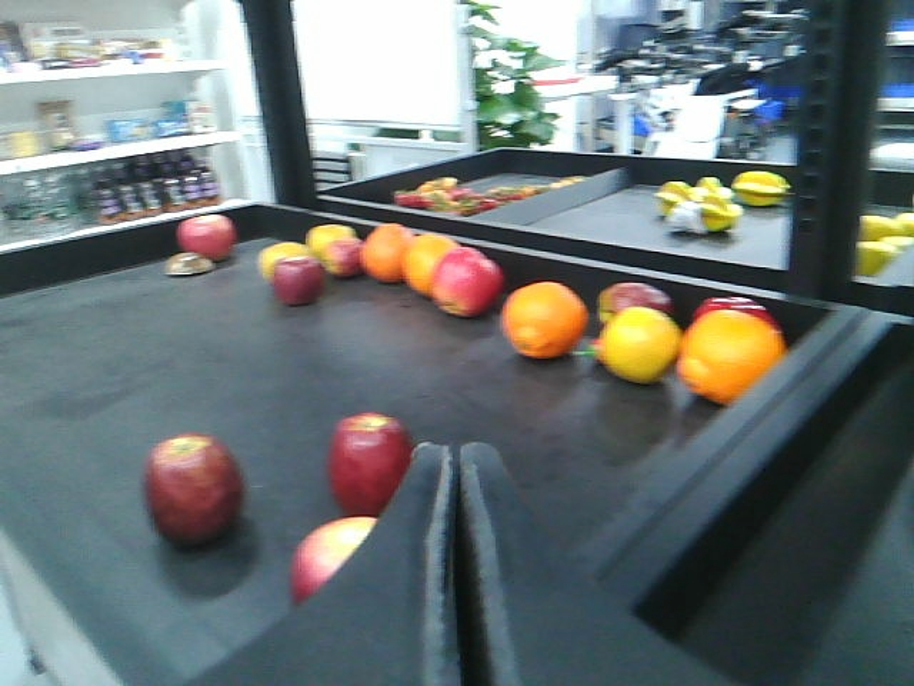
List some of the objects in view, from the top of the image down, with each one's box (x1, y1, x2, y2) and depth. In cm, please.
1. white shelf: [0, 60, 226, 86]; 277.2 cm
2. red apple: [177, 214, 238, 262]; 128.7 cm
3. orange fruit: [361, 223, 414, 283]; 112.3 cm
4. orange fruit: [401, 233, 460, 296]; 105.2 cm
5. red apple: [324, 237, 363, 277]; 117.1 cm
6. orange fruit: [258, 242, 313, 282]; 113.3 cm
7. red apple: [431, 246, 504, 317]; 95.7 cm
8. red apple: [271, 256, 324, 306]; 105.2 cm
9. orange fruit: [501, 282, 588, 359]; 81.3 cm
10. red apple: [597, 282, 674, 323]; 85.8 cm
11. red apple: [693, 296, 780, 330]; 79.9 cm
12. orange fruit: [597, 306, 681, 384]; 73.9 cm
13. orange fruit: [677, 310, 787, 404]; 68.9 cm
14. red apple: [328, 412, 414, 516]; 53.9 cm
15. red apple: [144, 433, 244, 546]; 52.1 cm

